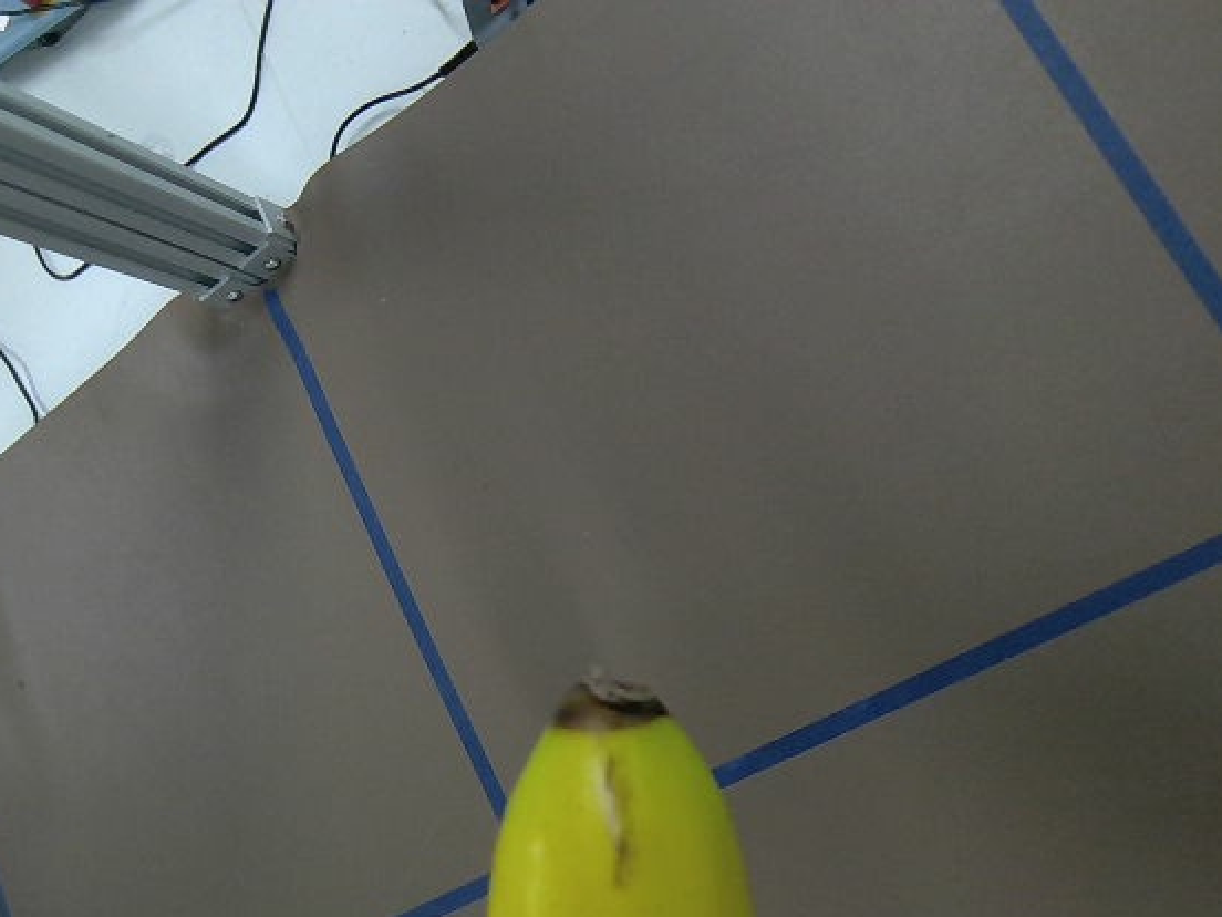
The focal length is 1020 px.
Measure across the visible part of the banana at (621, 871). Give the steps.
Real span ≈ 3.6 cm
Edge pixels: (494, 871), (744, 871)
Apparent span = 744 − 494 = 250 px
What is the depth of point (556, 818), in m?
0.144
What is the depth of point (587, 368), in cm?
51.7
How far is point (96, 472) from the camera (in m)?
0.674
